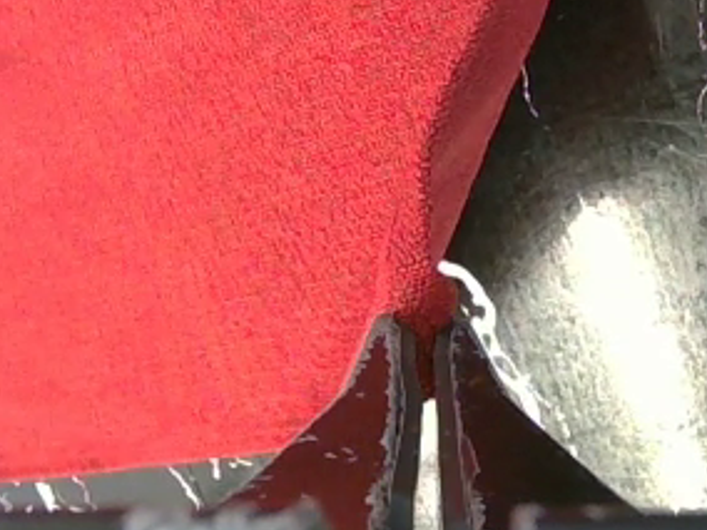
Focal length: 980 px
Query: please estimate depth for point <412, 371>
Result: approx. 12.1cm
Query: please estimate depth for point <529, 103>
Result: approx. 24.1cm
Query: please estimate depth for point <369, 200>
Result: approx. 26.4cm
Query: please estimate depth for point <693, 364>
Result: approx. 24.0cm
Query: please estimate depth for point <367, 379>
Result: approx. 11.5cm
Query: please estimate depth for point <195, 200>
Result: approx. 29.7cm
